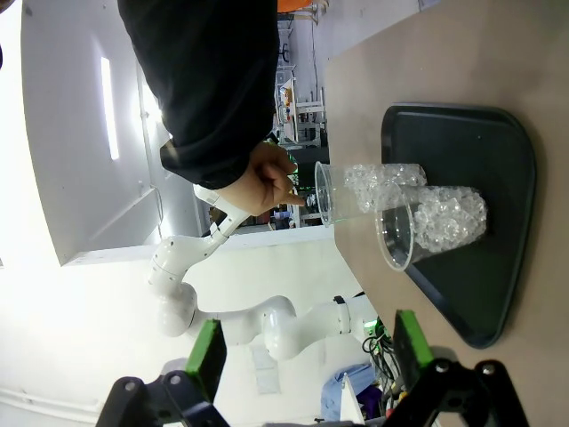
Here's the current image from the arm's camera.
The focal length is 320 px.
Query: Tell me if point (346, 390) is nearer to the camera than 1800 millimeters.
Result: yes
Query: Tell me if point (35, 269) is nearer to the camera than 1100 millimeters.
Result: no
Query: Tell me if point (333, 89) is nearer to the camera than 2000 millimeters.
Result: yes
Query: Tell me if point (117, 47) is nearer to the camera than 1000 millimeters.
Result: no
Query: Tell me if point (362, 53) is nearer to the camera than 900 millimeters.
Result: yes
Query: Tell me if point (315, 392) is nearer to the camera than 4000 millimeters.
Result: yes
